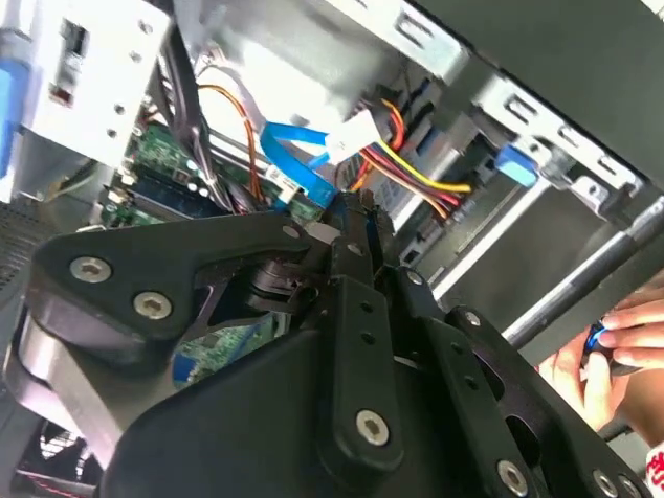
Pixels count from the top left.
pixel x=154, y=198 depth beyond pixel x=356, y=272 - 7.5 inches
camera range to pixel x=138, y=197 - 12.0 inches
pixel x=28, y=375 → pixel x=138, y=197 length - 10.1 inches
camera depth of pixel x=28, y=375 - 2.8 inches
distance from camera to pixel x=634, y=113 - 5.5 inches
